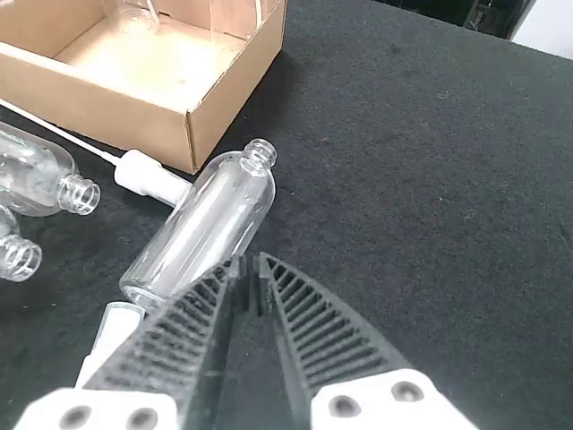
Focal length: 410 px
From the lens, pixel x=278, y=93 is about 35.9 centimeters away.
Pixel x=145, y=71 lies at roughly 36.8 centimeters from the camera.
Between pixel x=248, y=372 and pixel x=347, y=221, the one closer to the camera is pixel x=248, y=372.
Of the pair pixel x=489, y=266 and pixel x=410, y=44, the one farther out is pixel x=410, y=44.
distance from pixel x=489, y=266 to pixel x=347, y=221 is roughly 9.6 centimeters
